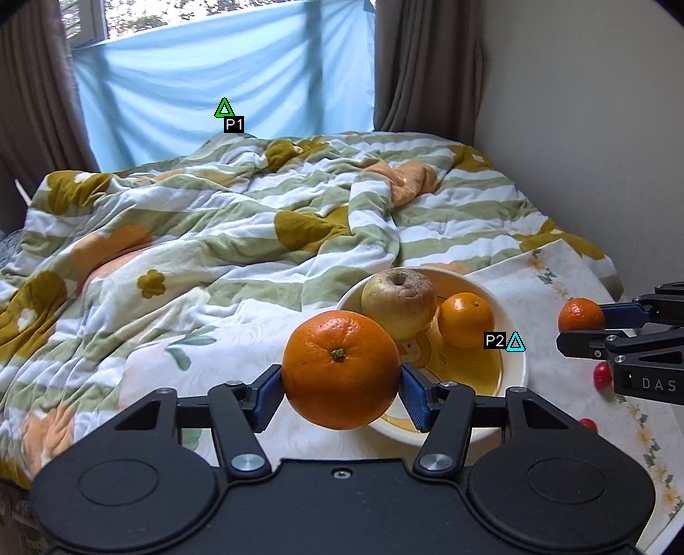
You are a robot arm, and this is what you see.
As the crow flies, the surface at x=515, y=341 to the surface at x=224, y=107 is 136.2 cm.
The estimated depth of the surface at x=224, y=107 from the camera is 110.6 cm.
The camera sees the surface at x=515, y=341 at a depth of 28.3 cm.
